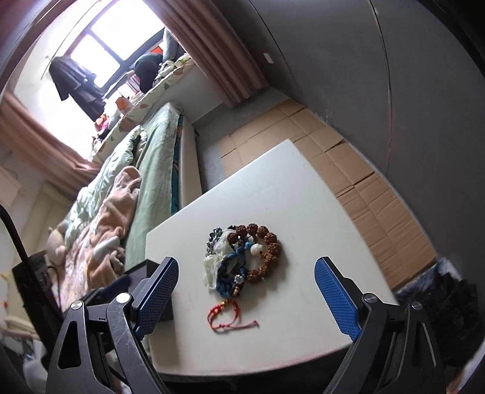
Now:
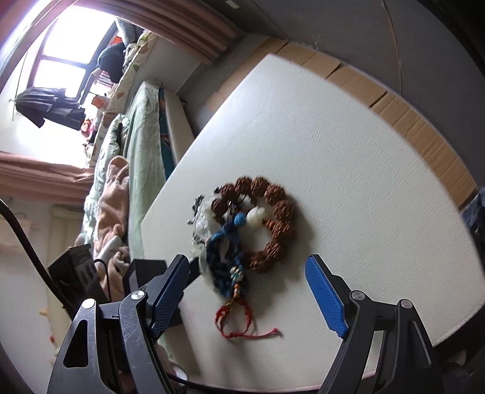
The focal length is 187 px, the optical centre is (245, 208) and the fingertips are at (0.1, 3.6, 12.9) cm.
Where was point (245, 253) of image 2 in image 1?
[245, 269]
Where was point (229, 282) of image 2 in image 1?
[229, 285]
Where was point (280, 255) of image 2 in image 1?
[266, 274]
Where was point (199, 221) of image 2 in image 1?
[217, 244]
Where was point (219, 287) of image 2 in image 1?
[220, 289]
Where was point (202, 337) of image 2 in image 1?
[190, 329]
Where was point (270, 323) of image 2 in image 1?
[251, 317]
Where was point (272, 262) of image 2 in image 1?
[260, 277]
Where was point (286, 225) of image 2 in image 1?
[274, 256]
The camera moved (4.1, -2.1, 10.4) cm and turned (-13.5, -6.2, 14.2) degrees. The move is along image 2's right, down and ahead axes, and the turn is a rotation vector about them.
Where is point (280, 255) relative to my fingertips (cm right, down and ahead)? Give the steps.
Same point in image 1: (266, 274)
Lens distortion: small
Corrected for the turn = (266, 274) rotated by (13.5, 6.2, -14.2) degrees = (295, 219)
Disparity in y = 219 − 255 = -36 px
Pixels from centre = 219 − 208 = 11 px
Depth = (focal length × move down − pixels from centre × move ahead) ÷ disparity = (187 × (-2.1) − 11 × 10.4) ÷ (-36) = (-392.7 − 114.4) ÷ (-36) = -507.1 ÷ (-36) = 14.1 cm
Right of the camera ≈ 2.8 cm
Down from the camera ≈ 3.7 cm
Offset = (right, down, depth) − fingertips = (2.8, 3.7, 14.1) − (0.1, 3.6, 12.9) = (2.7, 0.1, 1.2) cm
Between the fingers? maybe
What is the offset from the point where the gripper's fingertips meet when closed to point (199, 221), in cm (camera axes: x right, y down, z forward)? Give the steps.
Same point in image 1: (217, 244)
Lens distortion: small
Corrected for the turn = (217, 244) rotated by (13.5, 6.2, -14.2) degrees = (242, 203)
Disparity in x = 242 − 199 = 43 px
Pixels from centre = 242 − 245 = -3 px
Depth = (focal length × move right − pixels from centre × move ahead) ÷ disparity = (187 × 4.1 − (-3) × 10.4) ÷ 43 = (766.7 − (-31.2)) ÷ 43 = 797.9 ÷ 43 = 18.6 cm
Right of the camera ≈ -4.7 cm
Down from the camera ≈ 1.4 cm
Offset = (right, down, depth) − fingertips = (-4.7, 1.4, 18.6) − (0.1, 3.6, 12.9) = (-4.8, -2.2, 5.7) cm
Between the fingers? no
